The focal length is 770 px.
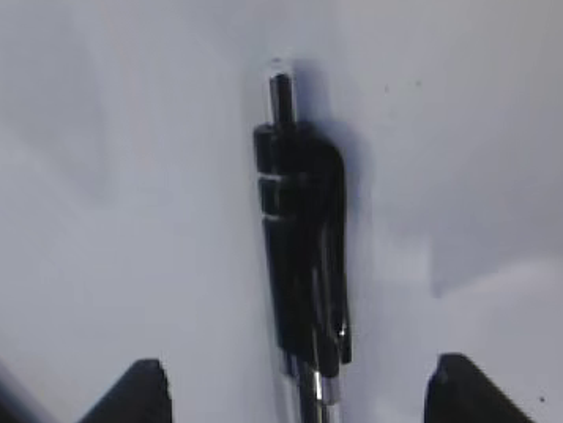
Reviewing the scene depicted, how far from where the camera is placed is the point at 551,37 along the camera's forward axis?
133 millimetres

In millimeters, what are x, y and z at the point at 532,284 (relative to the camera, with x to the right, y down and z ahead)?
(48, 14, 147)

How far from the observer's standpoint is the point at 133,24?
138 millimetres

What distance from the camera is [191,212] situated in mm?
147

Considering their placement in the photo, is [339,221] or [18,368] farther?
[18,368]

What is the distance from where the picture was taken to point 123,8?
0.137 metres

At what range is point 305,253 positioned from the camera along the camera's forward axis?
140mm

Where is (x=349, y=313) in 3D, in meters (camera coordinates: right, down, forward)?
(0.013, 0.019, 0.146)

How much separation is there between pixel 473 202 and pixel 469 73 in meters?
0.024

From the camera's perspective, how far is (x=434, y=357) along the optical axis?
0.500 ft

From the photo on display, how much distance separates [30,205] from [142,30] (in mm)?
40

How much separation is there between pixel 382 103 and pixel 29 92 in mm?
64

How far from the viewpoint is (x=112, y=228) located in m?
0.149

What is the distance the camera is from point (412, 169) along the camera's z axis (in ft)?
0.465

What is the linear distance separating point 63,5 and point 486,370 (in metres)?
0.105

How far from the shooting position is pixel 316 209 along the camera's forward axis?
0.137 meters

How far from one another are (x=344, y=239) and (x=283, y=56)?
3.5 centimetres

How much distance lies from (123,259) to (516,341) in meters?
0.078

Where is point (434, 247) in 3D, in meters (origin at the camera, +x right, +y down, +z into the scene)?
(0.029, 0.007, 0.146)
